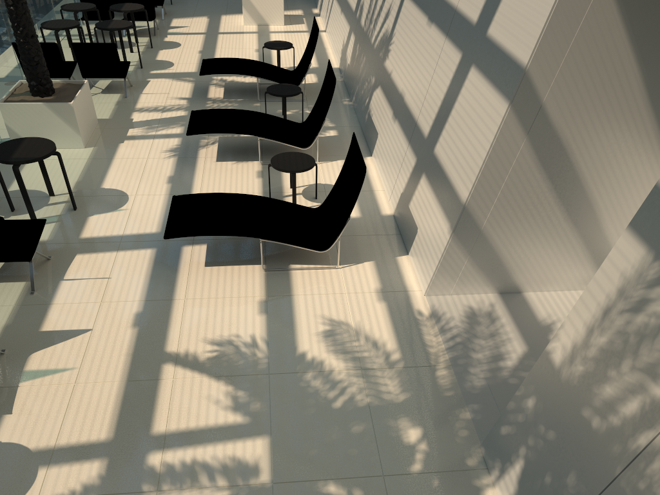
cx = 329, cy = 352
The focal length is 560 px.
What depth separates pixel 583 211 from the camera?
5.34 m

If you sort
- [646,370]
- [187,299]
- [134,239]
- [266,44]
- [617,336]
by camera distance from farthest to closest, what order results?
[266,44] > [134,239] > [187,299] > [617,336] > [646,370]

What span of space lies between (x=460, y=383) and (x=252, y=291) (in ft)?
7.61

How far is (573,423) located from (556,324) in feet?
7.95

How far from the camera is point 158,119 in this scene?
30.1ft

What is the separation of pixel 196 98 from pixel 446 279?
6.68 metres

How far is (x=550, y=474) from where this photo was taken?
354 cm

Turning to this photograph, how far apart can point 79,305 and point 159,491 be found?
2449mm

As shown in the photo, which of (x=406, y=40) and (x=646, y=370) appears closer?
(x=646, y=370)

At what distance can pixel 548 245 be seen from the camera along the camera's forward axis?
18.3 ft

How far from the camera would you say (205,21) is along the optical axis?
45.9ft

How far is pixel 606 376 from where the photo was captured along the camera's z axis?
3.16 meters

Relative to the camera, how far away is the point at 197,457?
13.9 ft

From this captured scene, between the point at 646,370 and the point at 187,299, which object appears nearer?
the point at 646,370

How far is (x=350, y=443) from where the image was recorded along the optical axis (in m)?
4.40

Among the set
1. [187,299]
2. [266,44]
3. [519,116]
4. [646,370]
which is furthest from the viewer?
[266,44]

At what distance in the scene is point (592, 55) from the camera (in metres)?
4.38

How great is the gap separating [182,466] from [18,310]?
263 cm

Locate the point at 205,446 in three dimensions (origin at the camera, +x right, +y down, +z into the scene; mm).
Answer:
(-961, 727, 4331)

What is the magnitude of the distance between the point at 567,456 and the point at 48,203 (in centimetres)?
662

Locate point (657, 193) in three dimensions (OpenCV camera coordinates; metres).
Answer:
(1.72, -0.83, 2.95)

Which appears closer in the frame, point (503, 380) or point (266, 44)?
point (503, 380)

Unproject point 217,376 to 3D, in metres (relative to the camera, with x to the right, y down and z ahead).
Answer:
(-0.98, 0.21, 4.89)
